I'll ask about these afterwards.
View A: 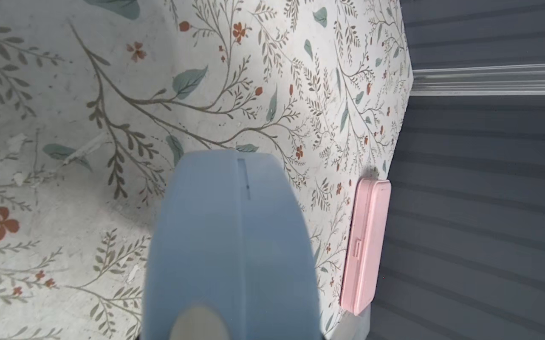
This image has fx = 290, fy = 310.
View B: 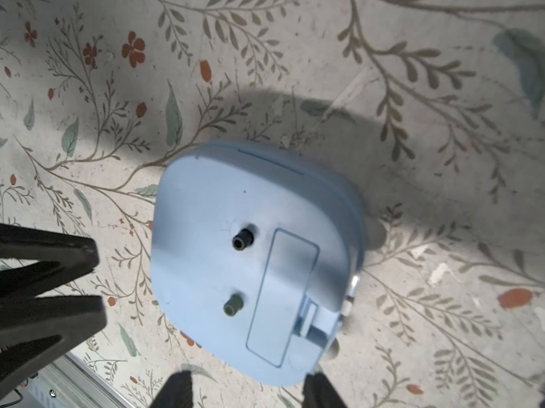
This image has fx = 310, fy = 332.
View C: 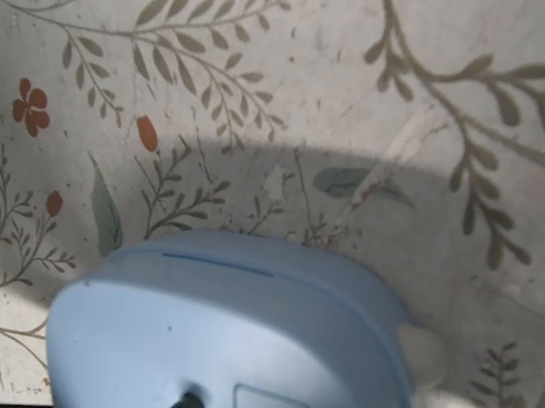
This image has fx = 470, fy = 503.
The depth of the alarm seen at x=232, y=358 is 89 mm.
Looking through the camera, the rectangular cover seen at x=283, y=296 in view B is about 121 mm away.
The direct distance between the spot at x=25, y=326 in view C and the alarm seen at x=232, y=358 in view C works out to 138 mm.
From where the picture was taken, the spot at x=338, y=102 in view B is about 135 mm away.
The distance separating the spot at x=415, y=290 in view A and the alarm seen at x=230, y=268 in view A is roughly 581 mm.
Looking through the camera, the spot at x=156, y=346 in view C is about 98 mm away.
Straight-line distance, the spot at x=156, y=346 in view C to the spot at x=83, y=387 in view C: 30 mm.
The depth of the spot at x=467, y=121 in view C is 101 mm.
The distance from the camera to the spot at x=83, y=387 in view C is 113 mm.
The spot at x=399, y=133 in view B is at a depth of 129 mm.
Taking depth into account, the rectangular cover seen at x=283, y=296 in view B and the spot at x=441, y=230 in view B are 69 mm apart.
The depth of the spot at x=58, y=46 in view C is 149 mm.
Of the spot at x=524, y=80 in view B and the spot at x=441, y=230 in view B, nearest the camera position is the spot at x=524, y=80 in view B.
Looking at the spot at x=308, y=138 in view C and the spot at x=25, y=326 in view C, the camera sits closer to the spot at x=308, y=138 in view C.
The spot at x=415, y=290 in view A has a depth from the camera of 555 mm.
